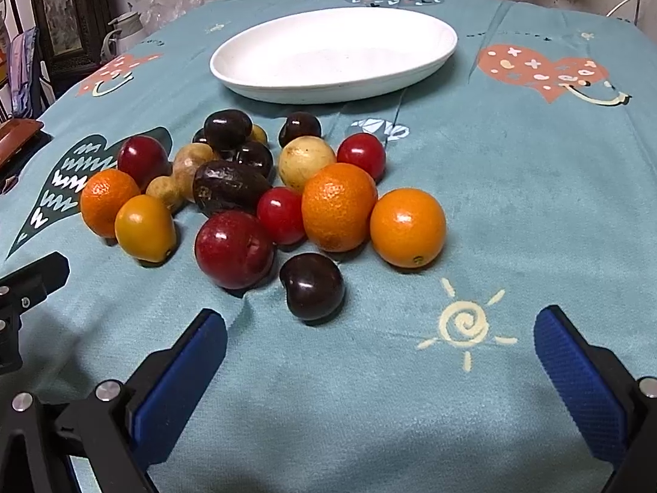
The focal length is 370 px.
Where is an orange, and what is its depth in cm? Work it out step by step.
Location: (338, 199)
Endpoints: (301, 198), (369, 215)
Size in the image = sqrt((369 - 301)^2 + (215 - 198)^2) = 70 px
Physical size: about 3.4 cm
Depth = focal length * physical size / size in the image = 370 * 3.4 / 70 = 18.0 cm
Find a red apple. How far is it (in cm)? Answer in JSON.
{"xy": [231, 248], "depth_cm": 16.2}
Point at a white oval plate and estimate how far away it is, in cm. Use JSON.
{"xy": [335, 55], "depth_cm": 38.5}
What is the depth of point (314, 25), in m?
0.44
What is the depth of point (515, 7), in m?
0.54
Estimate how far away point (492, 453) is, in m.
0.11
